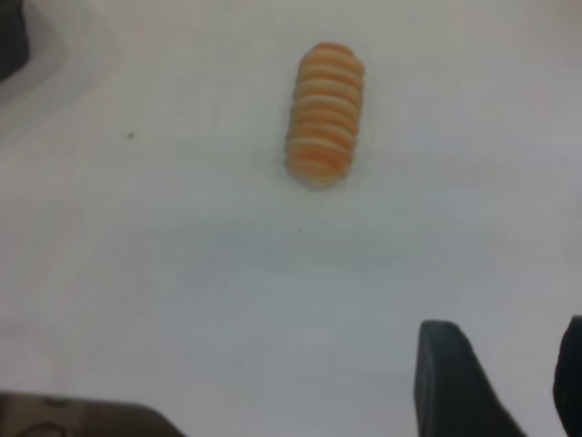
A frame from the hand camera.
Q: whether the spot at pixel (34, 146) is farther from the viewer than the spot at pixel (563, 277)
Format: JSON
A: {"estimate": true}
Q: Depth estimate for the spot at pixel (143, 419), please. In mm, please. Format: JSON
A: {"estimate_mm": 418}
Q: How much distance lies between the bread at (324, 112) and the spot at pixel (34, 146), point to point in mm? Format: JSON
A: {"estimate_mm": 282}
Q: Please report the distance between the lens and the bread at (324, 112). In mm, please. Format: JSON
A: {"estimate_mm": 478}
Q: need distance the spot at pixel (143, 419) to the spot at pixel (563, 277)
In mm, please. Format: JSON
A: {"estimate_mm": 345}
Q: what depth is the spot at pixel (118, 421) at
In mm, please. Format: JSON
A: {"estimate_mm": 419}
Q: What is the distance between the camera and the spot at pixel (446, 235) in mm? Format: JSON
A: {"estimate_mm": 467}
